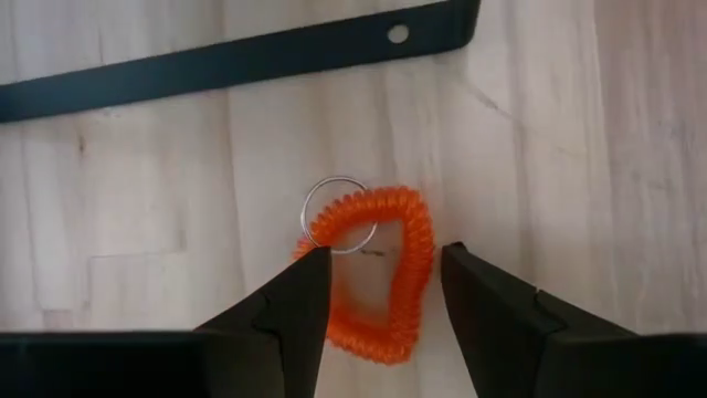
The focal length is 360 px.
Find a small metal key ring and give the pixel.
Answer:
(339,216)

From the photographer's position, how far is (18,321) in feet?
0.48

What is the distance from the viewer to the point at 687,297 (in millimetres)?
94

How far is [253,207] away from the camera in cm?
12.2

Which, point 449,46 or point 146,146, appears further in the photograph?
point 146,146

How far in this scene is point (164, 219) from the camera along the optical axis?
0.427ft

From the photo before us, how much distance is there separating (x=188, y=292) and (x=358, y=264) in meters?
0.07

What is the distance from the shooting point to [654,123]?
9.5 cm

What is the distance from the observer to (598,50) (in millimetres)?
98

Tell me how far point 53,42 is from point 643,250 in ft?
0.71

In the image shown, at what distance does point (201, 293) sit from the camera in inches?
5.00

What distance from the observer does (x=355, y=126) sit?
0.11 m

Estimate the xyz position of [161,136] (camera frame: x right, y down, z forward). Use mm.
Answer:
(-71, -24, 130)

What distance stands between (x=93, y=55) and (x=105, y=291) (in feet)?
0.30

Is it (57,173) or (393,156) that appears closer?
(393,156)

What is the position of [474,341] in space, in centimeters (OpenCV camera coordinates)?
(2.8, 3.3, 8.4)

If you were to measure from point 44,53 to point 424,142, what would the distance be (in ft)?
0.51
